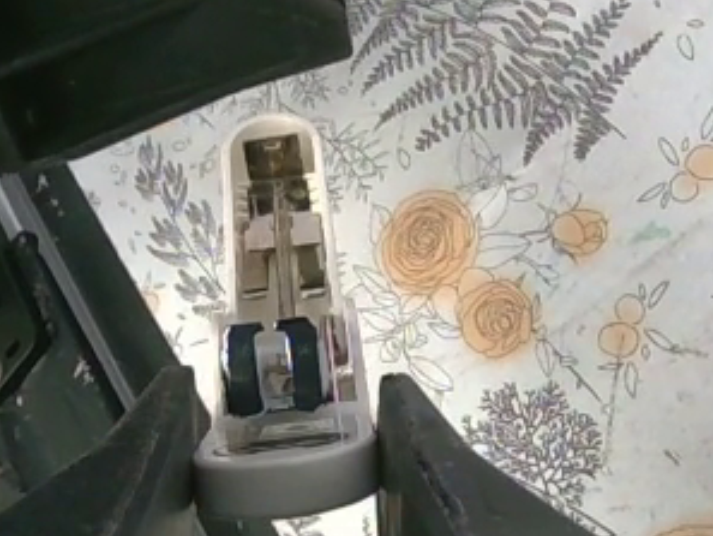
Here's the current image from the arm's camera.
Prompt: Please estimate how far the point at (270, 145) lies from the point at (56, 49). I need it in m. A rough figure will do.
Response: approximately 0.05 meters

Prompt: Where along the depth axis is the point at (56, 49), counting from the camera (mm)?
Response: approximately 186 millimeters

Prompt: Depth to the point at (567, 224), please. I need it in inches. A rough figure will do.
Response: approximately 13 inches

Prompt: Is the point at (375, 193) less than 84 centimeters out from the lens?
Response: yes

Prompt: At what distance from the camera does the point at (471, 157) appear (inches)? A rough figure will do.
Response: approximately 14 inches

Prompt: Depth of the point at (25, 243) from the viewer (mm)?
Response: approximately 473 millimeters

